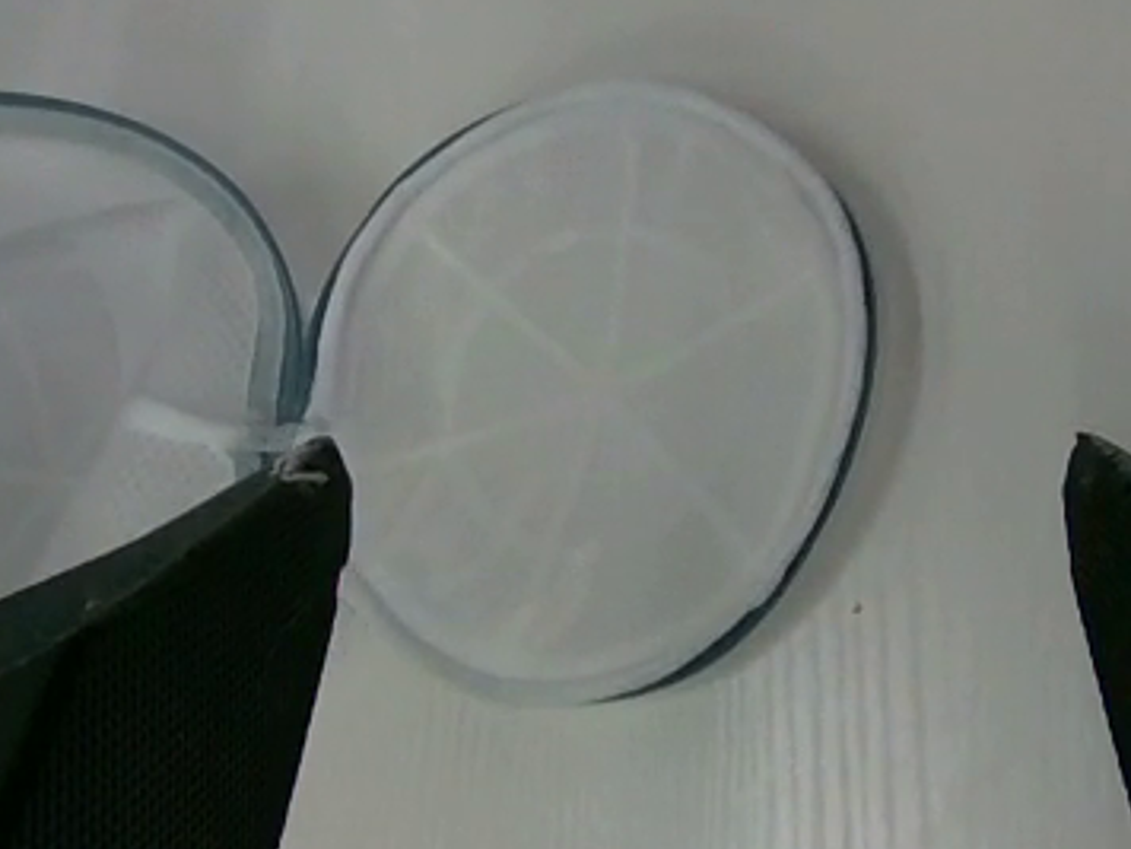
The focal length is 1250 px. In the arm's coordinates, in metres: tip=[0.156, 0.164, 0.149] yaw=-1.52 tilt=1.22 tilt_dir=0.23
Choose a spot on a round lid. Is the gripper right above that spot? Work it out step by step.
Round lid: at (592, 354)
Where the gripper would land: (1002, 572)
Error right in the image ≈ -0.106 m
Error up in the image ≈ 0.063 m
Image right, in the arm's axes = (cos(yaw), sin(yaw)) = (cos(-1.52), sin(-1.52)) = (0.051, -0.999)
Image up, in the arm's axes = (-sin(yaw), cos(yaw)) = (0.999, 0.051)
Move = error right × image right + error up × image up = -0.106 × (0.051, -0.999) + 0.063 × (0.999, 0.051) = (0.058, 0.109) m
New position = tip + move = (0.156, 0.164) + (0.058, 0.109) = (0.214, 0.273) m
Distance to move = √(0.058² + 0.109²) = 0.123 m
Lined up (within 0.02 m)? 0.123 ≥ 0.02, so no
